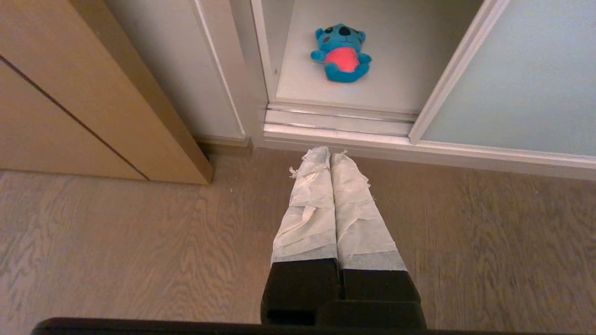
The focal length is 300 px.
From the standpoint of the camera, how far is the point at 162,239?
0.730 meters

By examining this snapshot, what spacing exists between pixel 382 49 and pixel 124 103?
26.39 inches

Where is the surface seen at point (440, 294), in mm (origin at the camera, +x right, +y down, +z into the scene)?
(291, 256, 622)

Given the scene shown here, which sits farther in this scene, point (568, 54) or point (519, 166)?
point (519, 166)

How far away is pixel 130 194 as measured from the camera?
0.788 m

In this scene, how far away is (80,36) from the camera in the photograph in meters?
0.356

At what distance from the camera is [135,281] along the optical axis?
68.5 centimetres

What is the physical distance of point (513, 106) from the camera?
1.958ft

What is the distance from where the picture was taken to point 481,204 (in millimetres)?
708

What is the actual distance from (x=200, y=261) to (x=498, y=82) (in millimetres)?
714

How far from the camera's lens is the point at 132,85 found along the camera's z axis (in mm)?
431

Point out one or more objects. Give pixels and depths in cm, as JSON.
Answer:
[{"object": "red belly", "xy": [342, 53], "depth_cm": 76.6}]

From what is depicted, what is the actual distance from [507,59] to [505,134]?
0.240 meters

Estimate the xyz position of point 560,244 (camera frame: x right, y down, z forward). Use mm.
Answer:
(579, 163, 668)

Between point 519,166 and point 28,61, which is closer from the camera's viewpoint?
point 28,61

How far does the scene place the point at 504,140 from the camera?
696mm

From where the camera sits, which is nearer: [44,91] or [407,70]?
[44,91]

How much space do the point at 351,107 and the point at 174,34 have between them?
0.445 meters
